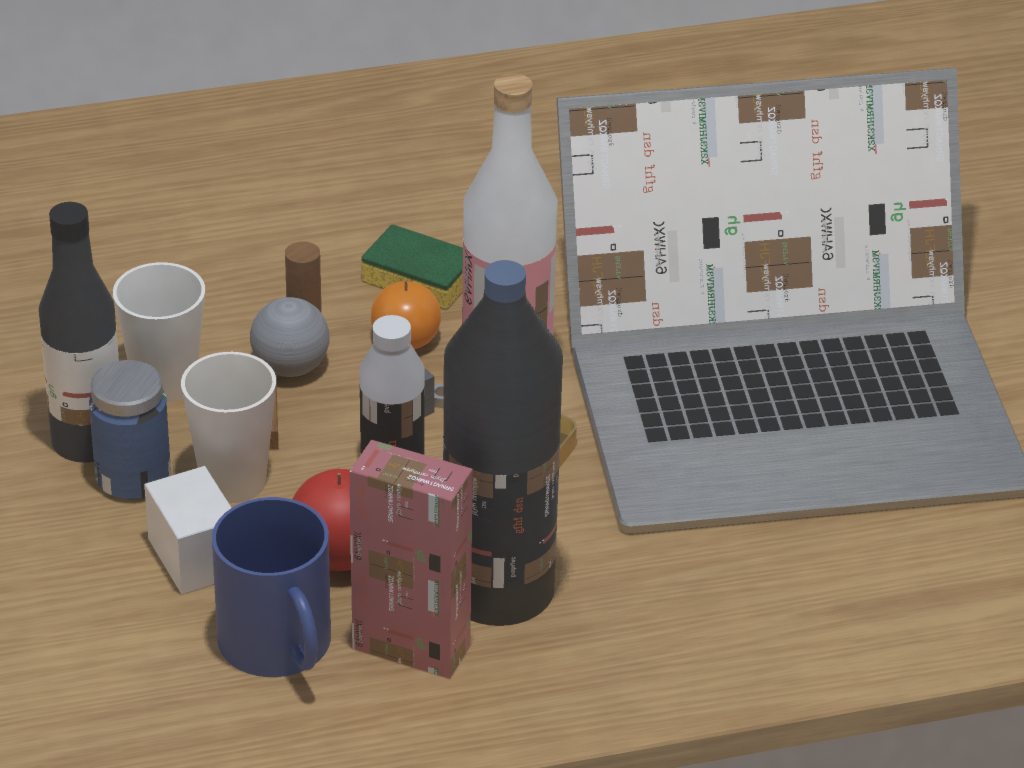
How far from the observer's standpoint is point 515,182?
258.2 cm

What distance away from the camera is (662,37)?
3.15 metres

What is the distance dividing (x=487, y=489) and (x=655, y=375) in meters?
0.35

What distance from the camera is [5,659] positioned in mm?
2473

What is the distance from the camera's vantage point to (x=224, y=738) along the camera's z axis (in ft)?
7.92

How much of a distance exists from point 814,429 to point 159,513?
0.55 m

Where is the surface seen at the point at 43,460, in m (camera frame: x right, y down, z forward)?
(-0.382, 0.062, 2.650)

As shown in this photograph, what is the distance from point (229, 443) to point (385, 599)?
0.21 meters

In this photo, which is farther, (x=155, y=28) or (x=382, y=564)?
(x=155, y=28)

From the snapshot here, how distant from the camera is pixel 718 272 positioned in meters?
2.76

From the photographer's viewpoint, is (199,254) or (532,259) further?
(199,254)

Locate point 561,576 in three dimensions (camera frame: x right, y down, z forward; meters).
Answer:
(0.039, 0.151, 2.555)

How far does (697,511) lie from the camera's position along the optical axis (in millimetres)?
2599

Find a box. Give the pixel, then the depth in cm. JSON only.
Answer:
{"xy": [411, 558], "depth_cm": 240.2}

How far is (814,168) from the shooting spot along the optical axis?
2.76 metres

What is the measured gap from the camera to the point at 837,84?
9.021 feet

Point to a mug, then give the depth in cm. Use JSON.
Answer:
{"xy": [272, 586], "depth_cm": 240.3}

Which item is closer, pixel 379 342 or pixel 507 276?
pixel 507 276

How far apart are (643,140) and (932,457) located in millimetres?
361
